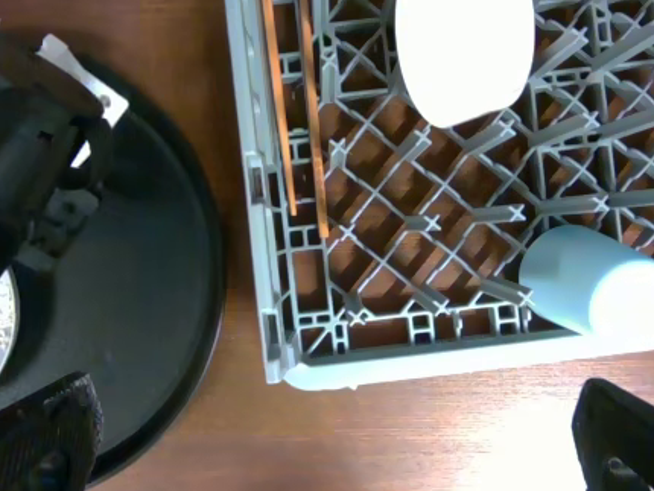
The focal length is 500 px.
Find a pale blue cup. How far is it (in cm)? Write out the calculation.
Pixel: (603, 291)
Opposite edges: (580, 333), (618, 243)
Span in pixels = √((618 - 580)² + (333 - 243)²) = 98 px
Actual span ≈ 6.3 cm
Distance = focal length · actual span / span in pixels = 500 · 6.3 / 98 = 32.1 cm
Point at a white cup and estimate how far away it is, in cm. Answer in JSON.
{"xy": [466, 25], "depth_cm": 29.8}
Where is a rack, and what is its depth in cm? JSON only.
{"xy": [458, 351], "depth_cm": 37.7}
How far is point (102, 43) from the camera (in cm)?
40.6
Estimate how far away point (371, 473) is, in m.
0.400
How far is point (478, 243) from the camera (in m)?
0.393
